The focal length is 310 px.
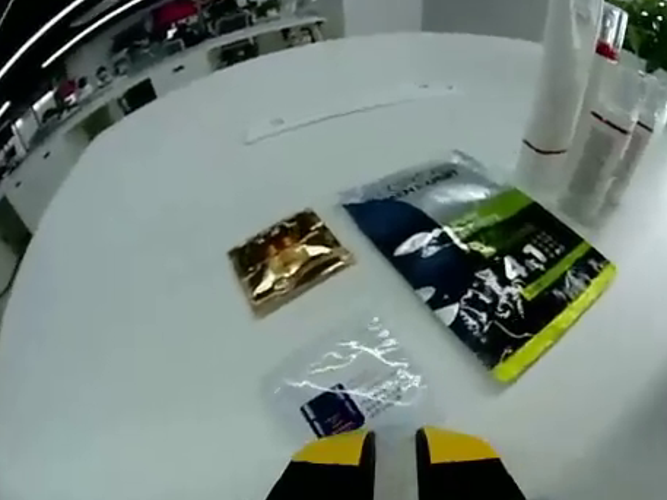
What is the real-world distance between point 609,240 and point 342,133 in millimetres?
229

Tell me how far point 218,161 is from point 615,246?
0.323 m

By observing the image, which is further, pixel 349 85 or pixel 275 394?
pixel 349 85

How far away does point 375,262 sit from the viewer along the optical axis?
158 mm

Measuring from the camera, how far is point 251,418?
0.112 meters

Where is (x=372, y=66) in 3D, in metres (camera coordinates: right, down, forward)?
(0.048, -0.291, 0.424)

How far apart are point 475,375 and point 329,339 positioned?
0.065m

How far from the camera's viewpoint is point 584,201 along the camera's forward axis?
160mm

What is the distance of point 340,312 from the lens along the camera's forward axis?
0.463 ft

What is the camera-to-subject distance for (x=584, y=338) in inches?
4.26

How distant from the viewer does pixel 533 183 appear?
7.22 inches

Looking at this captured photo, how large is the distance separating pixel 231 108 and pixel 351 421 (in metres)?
0.390

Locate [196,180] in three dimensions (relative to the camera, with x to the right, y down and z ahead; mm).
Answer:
(-121, -62, 247)

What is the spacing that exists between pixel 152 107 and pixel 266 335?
0.625 m

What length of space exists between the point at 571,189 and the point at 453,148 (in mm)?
98

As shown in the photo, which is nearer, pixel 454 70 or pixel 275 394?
pixel 275 394

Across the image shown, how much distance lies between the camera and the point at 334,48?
56.9cm

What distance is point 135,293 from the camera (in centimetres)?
17.2

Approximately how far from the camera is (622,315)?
110 millimetres

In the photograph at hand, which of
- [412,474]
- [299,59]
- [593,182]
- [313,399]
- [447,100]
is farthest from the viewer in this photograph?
[299,59]

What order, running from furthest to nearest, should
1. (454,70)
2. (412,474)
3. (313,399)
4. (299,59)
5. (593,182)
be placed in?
(299,59), (454,70), (593,182), (313,399), (412,474)

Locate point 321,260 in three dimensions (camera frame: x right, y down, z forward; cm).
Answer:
(-0.6, 0.6, 16.3)

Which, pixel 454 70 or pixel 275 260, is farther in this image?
pixel 454 70
